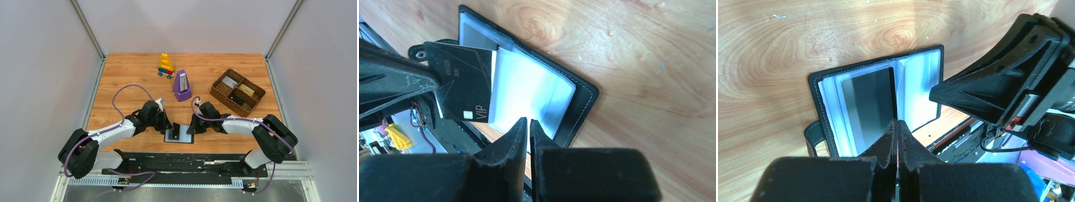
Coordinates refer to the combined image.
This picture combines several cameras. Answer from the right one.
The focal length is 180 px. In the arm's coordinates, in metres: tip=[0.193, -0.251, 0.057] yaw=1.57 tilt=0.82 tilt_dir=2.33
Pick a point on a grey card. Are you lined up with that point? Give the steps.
Grey card: pixel (867, 105)
Spot straight below the gripper: (871, 107)
Offset right in the picture: about -0.003 m
Offset up in the picture: about 0.003 m
Picture right, in the arm's axes = (cos(yaw), sin(yaw)) = (cos(1.57), sin(1.57)) = (0.001, 1.000)
Picture up, in the arm's axes = (-sin(yaw), cos(yaw)) = (-1.000, 0.001)
Move = offset right * picture right + offset up * picture up = -0.003 * (0.001, 1.000) + 0.003 * (-1.000, 0.001) = (-0.003, -0.003) m
Target = tip + move = (0.193, -0.251) + (-0.003, -0.003) = (0.190, -0.254) m
Length of the move = sqrt((-0.003)^2 + (-0.003)^2) = 0.004 m
Lined up (within 0.02 m)? 0.004 < 0.02, so yes
